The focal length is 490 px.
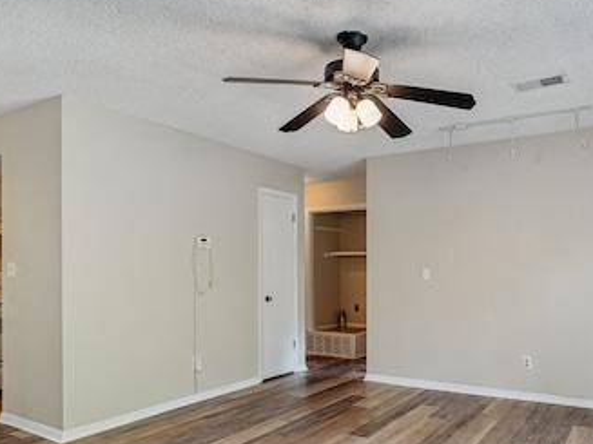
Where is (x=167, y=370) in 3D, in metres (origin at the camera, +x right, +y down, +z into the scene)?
(-1.10, 1.33, 4.52)

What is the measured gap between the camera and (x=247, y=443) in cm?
351

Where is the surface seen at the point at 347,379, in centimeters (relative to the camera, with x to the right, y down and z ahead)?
(59, 180, 543)

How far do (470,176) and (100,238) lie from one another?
11.0 feet

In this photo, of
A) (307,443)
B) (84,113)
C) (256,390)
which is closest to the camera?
(307,443)

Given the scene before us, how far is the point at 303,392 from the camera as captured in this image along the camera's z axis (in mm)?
4925

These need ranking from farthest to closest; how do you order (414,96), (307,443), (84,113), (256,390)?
(256,390) > (84,113) > (307,443) > (414,96)

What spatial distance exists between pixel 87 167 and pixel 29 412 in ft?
6.38

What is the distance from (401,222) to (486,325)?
1.42 metres

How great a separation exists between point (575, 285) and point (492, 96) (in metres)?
1.89

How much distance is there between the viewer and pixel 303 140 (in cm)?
494

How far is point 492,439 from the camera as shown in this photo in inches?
129

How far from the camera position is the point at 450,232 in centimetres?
487

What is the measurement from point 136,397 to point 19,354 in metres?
0.94

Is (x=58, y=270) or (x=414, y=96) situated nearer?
(x=414, y=96)

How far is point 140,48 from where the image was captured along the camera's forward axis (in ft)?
10.3

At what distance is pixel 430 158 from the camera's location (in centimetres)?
508

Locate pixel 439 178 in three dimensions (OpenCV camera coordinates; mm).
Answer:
(1504, -444, 5001)

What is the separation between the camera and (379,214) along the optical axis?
5408 mm

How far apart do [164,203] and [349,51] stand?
8.73 ft

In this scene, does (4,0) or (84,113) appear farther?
(84,113)

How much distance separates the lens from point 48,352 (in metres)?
3.97
